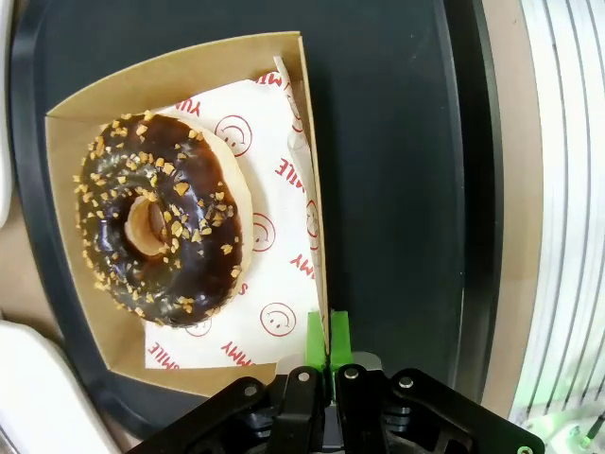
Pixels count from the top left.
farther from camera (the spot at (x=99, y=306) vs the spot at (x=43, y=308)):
spot at (x=43, y=308)
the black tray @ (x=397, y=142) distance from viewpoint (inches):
5.6
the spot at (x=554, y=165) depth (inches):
9.6
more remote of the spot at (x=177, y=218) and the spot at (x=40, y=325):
spot at (x=40, y=325)
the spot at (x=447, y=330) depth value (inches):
6.3
